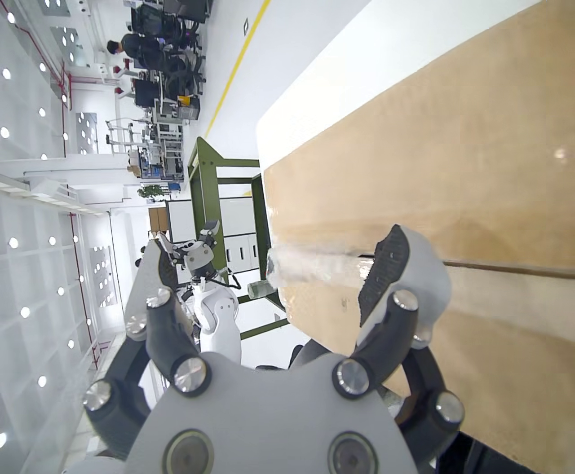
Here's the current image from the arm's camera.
[INFO] camera depth of the box at [449, 157] (millimeters): 113
[INFO] distance from the box at [449, 157] to the surface at [154, 16] (millimeters): 4164
[INFO] depth reading for the surface at [410, 357] (millimeters): 77
[INFO] lens-to-surface at [285, 258] distance (millimeters): 283
[INFO] the surface at [387, 127] or the surface at [247, 238] nearer camera: surface at [387, 127]
[INFO] the surface at [482, 182] depth (from camera) (millimeters): 100
